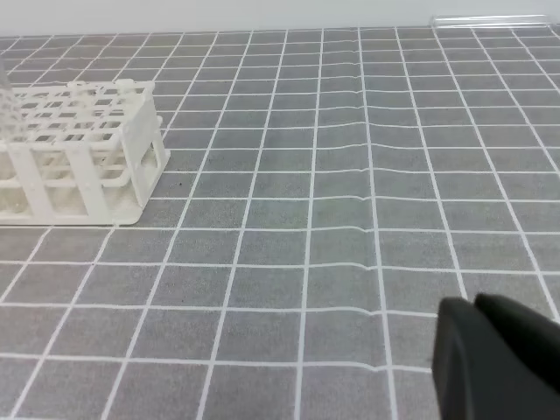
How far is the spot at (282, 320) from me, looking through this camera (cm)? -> 30.6
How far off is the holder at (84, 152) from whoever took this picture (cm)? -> 35.1
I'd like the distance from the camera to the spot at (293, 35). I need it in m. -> 0.714
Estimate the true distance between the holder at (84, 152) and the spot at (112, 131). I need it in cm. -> 2.5
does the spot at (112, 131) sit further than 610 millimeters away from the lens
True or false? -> False
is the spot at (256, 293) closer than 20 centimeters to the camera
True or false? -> False
